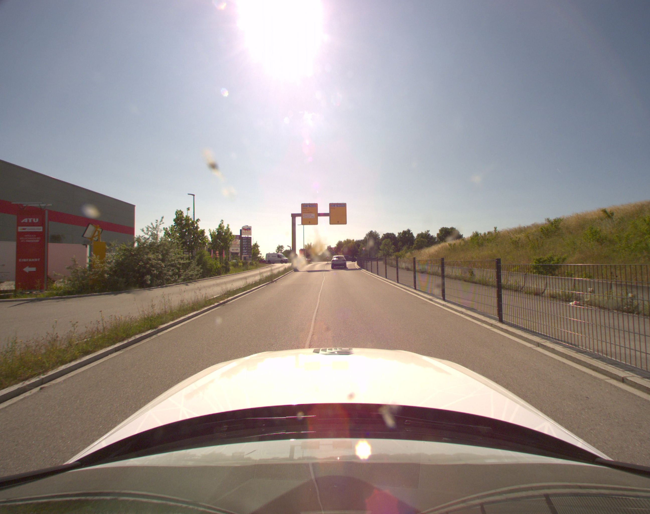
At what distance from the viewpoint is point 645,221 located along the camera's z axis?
11672 millimetres

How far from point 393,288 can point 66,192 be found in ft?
107

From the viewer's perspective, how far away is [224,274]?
71.7ft

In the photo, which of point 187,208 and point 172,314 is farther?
point 187,208

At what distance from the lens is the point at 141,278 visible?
12.4m

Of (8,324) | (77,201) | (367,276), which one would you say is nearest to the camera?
(8,324)

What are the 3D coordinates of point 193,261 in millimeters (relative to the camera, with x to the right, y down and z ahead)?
(-8598, 396, 15347)

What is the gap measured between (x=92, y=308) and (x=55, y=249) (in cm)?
840

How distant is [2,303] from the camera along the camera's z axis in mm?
8410

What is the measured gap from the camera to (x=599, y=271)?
438 inches

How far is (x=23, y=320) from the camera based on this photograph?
6.39m

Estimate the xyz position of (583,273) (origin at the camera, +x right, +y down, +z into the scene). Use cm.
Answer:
(1094, 78, 1049)

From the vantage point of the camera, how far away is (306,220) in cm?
3389

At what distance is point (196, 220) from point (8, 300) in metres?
11.7

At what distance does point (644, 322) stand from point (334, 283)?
10947 mm

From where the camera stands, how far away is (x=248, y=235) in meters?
35.8

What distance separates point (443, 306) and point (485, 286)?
648cm

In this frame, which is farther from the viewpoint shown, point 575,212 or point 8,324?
point 575,212

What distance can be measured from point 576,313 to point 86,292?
58.1ft

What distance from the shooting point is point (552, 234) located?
17.0 meters

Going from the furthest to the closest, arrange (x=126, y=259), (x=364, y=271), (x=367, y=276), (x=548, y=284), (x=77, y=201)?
(x=77, y=201) → (x=364, y=271) → (x=367, y=276) → (x=126, y=259) → (x=548, y=284)

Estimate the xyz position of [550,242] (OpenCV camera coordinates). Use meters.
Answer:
(15.26, -0.91, 16.82)

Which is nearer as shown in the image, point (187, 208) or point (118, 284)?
point (118, 284)
